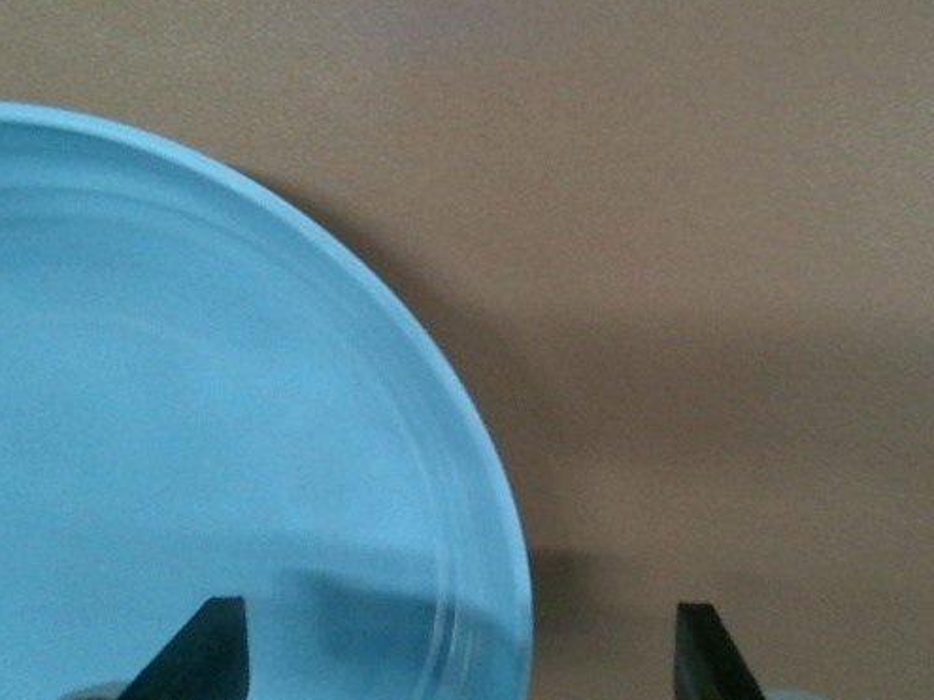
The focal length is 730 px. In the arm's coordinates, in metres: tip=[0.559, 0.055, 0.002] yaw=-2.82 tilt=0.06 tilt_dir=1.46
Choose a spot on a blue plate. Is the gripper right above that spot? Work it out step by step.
Blue plate: pixel (151, 463)
Spot straight below the gripper: (468, 619)
Gap right in the image ≈ -0.070 m
Gap up in the image ≈ 0.036 m
Image right, in the arm's axes = (cos(yaw), sin(yaw)) = (cos(-2.82), sin(-2.82)) = (-0.949, -0.316)
Image up, in the arm's axes = (-sin(yaw), cos(yaw)) = (0.316, -0.949)
Move = gap right × image right + gap up × image up = -0.070 × (-0.949, -0.316) + 0.036 × (0.316, -0.949) = (0.078, -0.012) m
New position = tip + move = (0.559, 0.055) + (0.078, -0.012) = (0.637, 0.043) m
Length of the move = √(0.078² + (-0.012)²) = 0.079 m
Lined up (within 0.02 m)? 0.079 ≥ 0.02, so no
